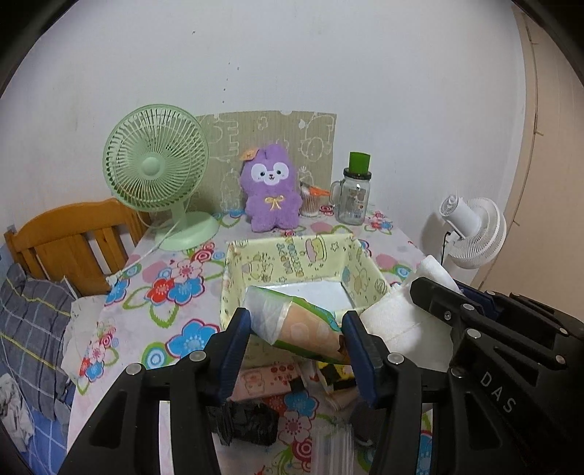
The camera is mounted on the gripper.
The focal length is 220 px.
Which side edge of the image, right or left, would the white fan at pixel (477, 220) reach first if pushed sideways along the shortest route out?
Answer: right
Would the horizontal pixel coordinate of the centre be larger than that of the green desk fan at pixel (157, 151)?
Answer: yes
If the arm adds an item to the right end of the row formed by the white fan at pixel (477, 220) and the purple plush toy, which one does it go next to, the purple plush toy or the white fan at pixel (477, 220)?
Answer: the white fan
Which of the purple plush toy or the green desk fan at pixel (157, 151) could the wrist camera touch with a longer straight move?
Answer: the purple plush toy
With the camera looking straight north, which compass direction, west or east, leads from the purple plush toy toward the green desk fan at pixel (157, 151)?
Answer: west
